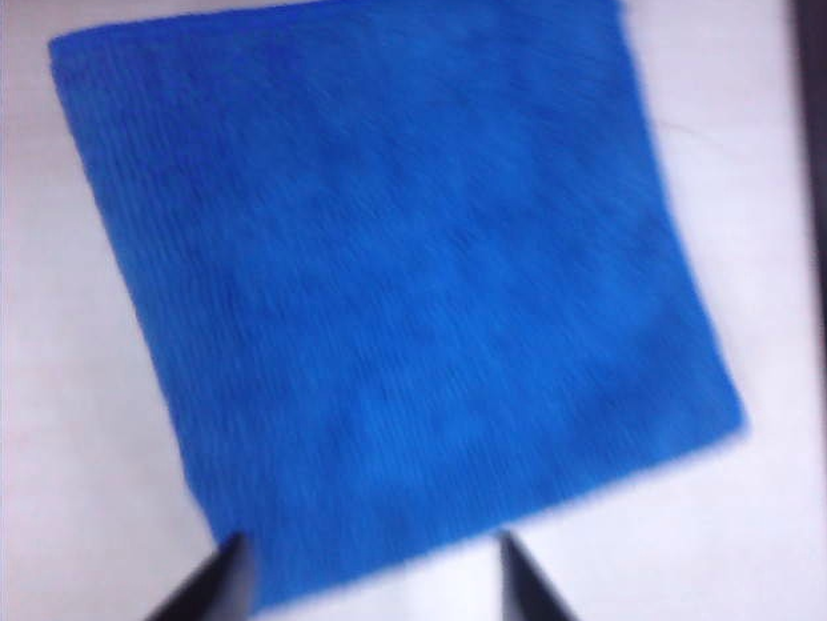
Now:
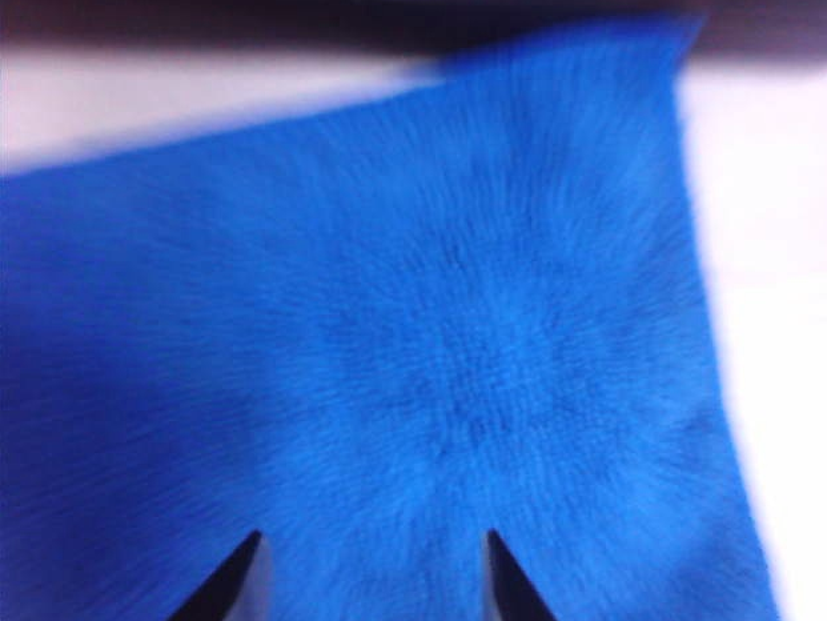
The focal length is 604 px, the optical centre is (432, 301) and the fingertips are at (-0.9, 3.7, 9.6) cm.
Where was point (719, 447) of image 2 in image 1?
[666, 240]
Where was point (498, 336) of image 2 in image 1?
[500, 160]
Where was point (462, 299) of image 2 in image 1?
[471, 130]
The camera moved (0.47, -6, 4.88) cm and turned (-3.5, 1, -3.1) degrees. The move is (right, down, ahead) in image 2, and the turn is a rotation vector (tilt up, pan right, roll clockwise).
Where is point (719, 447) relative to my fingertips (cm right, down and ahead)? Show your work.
In image 1: (666, 240)
Lens distortion: small
Corrected for the turn = (666, 240) rotated by (3.5, -1, 3.1) degrees = (660, 216)
Disparity in y = 216 - 447 = -231 px
Pixels from centre = 216 - 301 = -85 px
Depth = (focal length · move down - pixels from centre · move ahead) / disparity = (604 · (-6) - (-85) · 4.88) / (-231) = (-3624 - (-414.8)) / (-231) = -3209.2 / (-231) = 13.9 cm
Right of the camera = (x - centre x) · depth / focal length = (719 - 432) · 13.9 / 604 = 6.6 cm
Down from the camera = (y - centre y) · depth / focal length = (447 - 301) · 13.9 / 604 = 3.4 cm
Offset = (right, down, depth) - fingertips = (6.6, 3.4, 13.9) - (-0.9, 3.7, 9.6) = (7.5, -0.3, 4.3) cm
Between the fingers? no
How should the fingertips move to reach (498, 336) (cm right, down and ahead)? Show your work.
In image 1: (500, 160)
Lens distortion: small
Corrected for the turn = (500, 160) rotated by (3.5, -1, 3.1) degrees = (499, 124)
Disparity in y = 124 - 336 = -212 px
Pixels from centre = 124 - 301 = -177 px
Depth = (focal length · move down - pixels from centre · move ahead) / disparity = (604 · (-6) - (-177) · 4.88) / (-212) = (-3624 - (-863.76)) / (-212) = -2760.24 / (-212) = 13.0 cm
Right of the camera = (x - centre x) · depth / focal length = (498 - 432) · 13.0 / 604 = 1.4 cm
Down from the camera = (y - centre y) · depth / focal length = (336 - 301) · 13.0 / 604 = 0.8 cm
Offset = (right, down, depth) - fingertips = (1.4, 0.8, 13.0) - (-0.9, 3.7, 9.6) = (2.3, -2.9, 3.4) cm
Between the fingers? no
